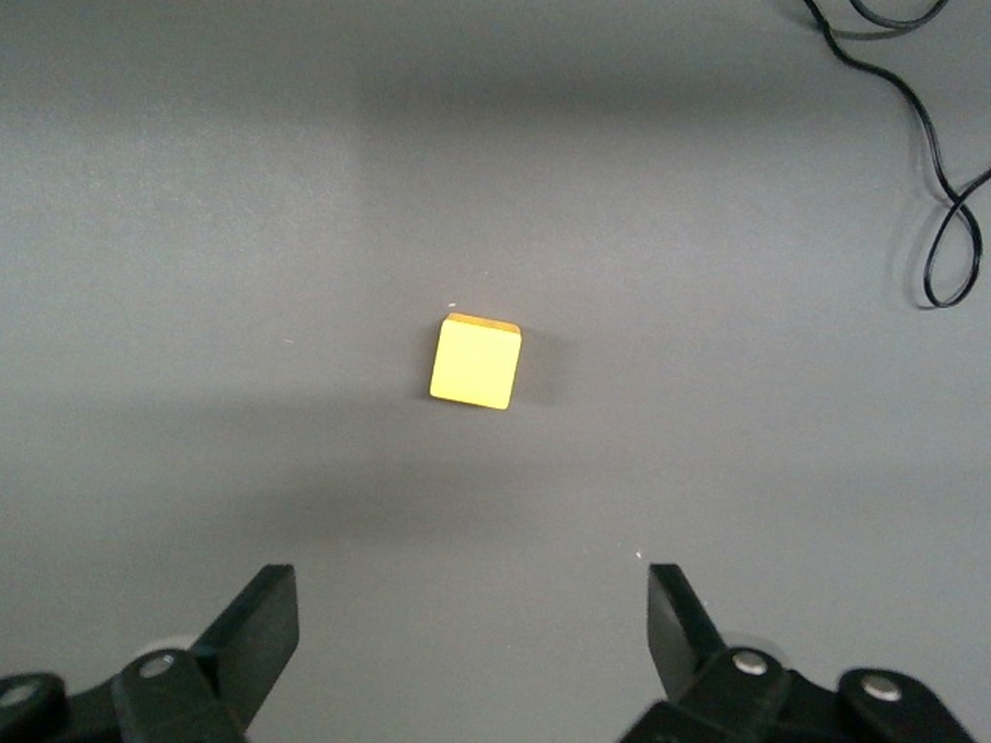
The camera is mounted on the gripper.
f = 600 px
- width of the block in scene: 4.9 cm
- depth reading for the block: 37.0 cm
